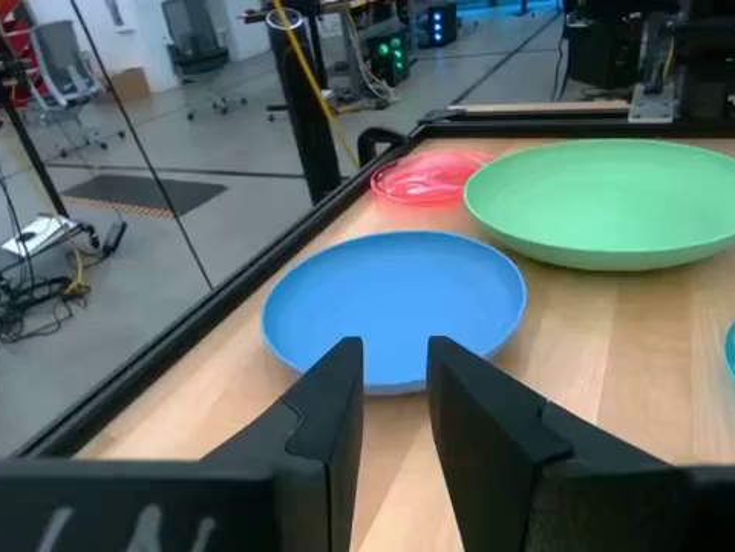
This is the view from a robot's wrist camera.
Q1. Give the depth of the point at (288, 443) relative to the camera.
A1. 61 millimetres

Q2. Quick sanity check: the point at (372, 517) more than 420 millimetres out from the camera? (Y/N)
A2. N

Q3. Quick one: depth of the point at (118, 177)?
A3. 4005 millimetres

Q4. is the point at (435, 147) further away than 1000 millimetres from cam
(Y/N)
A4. N

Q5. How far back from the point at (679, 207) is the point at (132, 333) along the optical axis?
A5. 1612 millimetres

